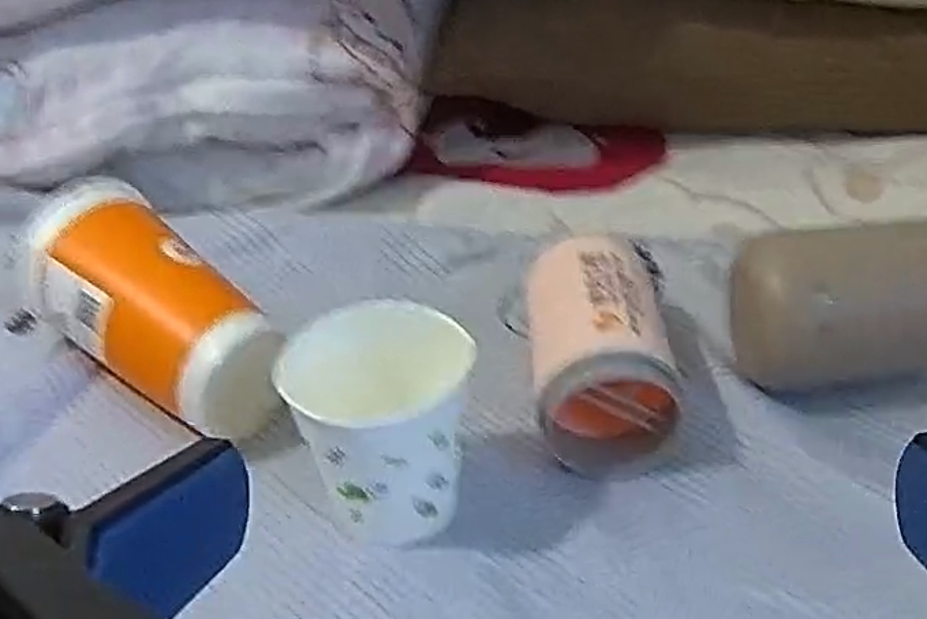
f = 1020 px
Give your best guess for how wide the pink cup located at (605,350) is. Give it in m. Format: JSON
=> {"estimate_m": 0.059}
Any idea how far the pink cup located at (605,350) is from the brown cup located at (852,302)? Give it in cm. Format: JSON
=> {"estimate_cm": 11.6}
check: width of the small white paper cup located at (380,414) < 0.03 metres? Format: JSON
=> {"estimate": false}
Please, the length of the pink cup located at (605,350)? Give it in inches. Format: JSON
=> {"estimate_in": 4.1}
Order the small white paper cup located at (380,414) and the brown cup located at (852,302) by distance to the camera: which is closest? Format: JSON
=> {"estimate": "small white paper cup"}
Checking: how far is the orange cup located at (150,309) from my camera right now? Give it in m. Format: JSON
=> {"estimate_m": 0.423}
